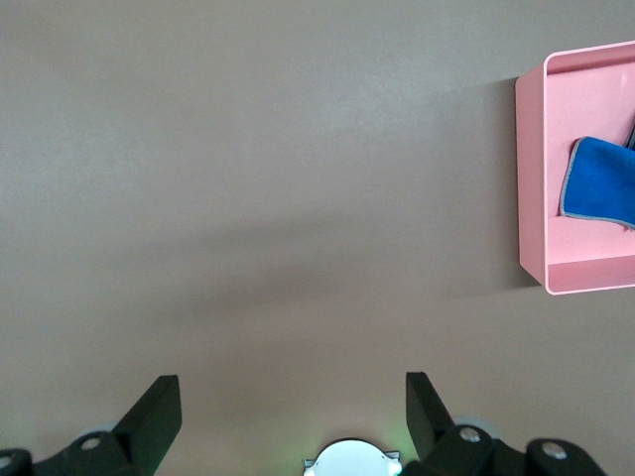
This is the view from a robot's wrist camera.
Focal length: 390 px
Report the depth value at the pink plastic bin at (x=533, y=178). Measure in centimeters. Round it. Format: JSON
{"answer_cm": 54}
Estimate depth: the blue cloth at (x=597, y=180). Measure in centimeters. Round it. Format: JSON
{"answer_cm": 58}
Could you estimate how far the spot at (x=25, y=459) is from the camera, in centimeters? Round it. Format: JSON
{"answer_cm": 10}
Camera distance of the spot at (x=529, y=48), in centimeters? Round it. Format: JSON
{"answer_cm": 56}
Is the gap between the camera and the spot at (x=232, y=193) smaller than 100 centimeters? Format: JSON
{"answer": true}
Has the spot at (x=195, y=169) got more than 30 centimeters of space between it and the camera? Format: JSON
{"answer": true}
